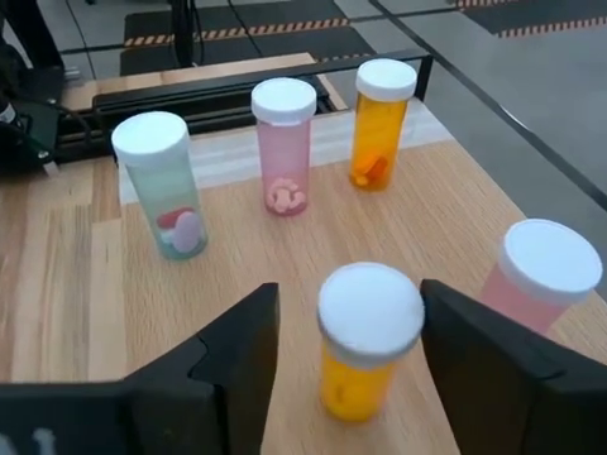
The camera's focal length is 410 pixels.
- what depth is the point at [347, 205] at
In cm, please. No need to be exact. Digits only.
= 21
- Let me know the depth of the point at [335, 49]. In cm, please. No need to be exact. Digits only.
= 247
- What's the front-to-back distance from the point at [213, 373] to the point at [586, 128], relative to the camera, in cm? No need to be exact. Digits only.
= 195
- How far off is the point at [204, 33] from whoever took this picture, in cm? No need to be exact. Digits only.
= 256
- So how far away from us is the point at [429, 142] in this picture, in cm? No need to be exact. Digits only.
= 25
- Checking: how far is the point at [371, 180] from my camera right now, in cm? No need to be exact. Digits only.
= 22
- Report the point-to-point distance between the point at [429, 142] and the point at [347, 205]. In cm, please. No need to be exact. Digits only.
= 8
